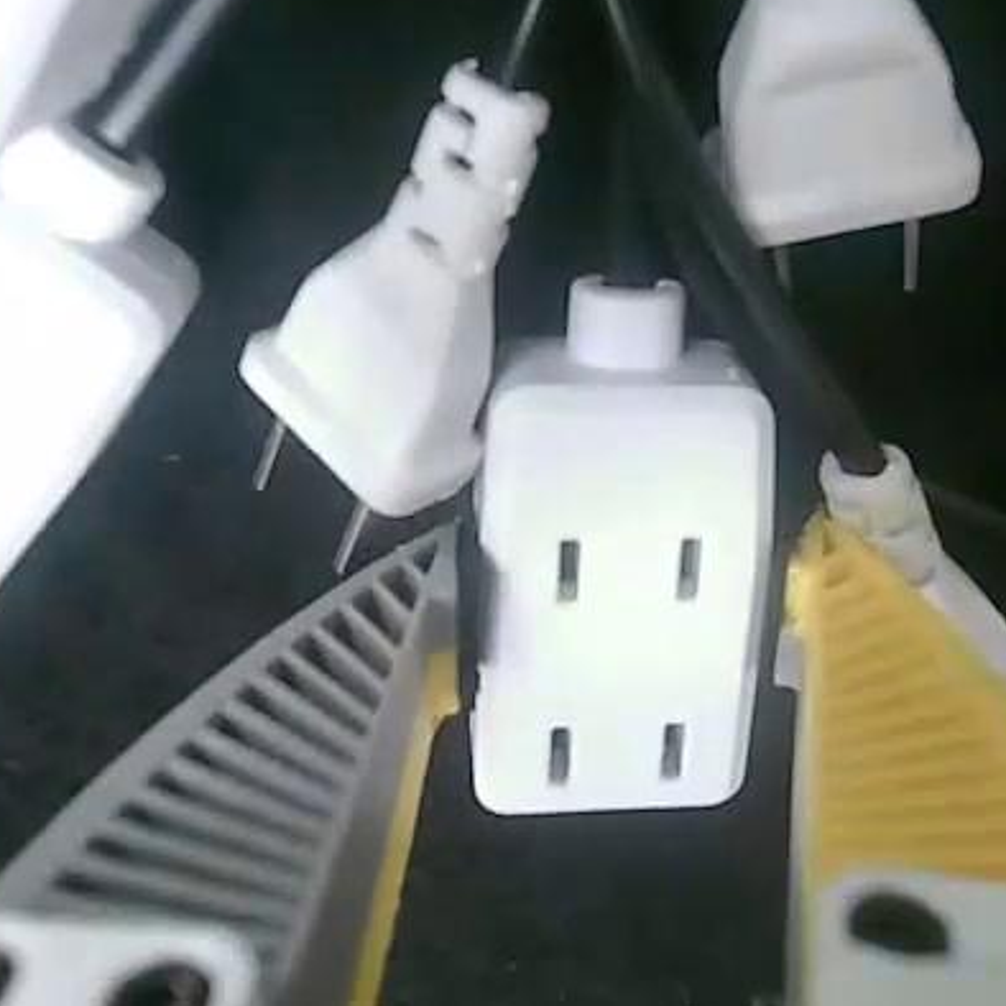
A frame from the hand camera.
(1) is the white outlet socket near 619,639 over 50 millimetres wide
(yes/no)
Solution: no
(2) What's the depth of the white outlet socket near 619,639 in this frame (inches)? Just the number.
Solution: 4.8
